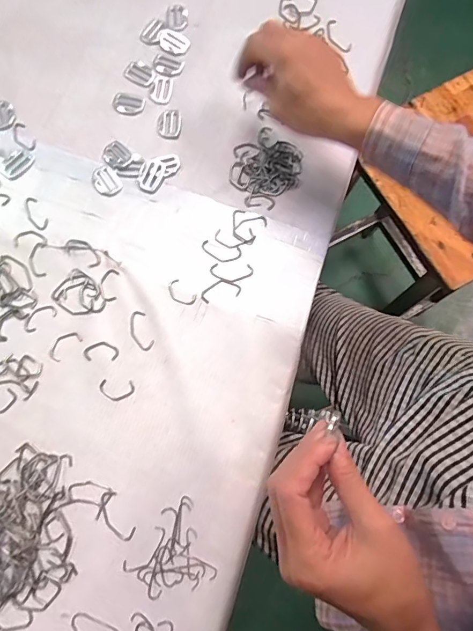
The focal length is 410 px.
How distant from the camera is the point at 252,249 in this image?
0.414 meters

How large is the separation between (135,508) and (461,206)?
14.80 inches

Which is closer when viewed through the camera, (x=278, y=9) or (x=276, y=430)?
(x=276, y=430)

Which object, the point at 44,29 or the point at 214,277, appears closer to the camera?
the point at 214,277

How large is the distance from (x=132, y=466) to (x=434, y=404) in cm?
30.6

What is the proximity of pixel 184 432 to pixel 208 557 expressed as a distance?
10.7cm

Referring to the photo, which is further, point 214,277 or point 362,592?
point 214,277

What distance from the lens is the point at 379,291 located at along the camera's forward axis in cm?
123.5

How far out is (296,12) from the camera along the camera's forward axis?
0.481 metres

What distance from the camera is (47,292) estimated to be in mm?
402

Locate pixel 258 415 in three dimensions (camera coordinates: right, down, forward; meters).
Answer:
(0.021, 0.093, 0.381)

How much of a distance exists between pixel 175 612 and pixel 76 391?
0.208 m

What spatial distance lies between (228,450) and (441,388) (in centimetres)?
23.3

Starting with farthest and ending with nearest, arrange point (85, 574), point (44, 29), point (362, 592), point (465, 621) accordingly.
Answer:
1. point (44, 29)
2. point (85, 574)
3. point (465, 621)
4. point (362, 592)

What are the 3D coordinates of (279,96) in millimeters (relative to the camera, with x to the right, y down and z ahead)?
(37, -190, 354)

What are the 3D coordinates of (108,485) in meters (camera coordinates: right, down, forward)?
(-0.114, 0.152, 0.364)

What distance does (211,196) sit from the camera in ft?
1.405

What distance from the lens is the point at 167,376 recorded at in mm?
384

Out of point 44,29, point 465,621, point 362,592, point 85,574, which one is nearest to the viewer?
point 362,592

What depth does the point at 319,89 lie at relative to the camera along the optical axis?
33.6 centimetres

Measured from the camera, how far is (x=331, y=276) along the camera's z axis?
4.112 feet

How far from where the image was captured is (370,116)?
0.328 metres

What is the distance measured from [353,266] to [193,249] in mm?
918
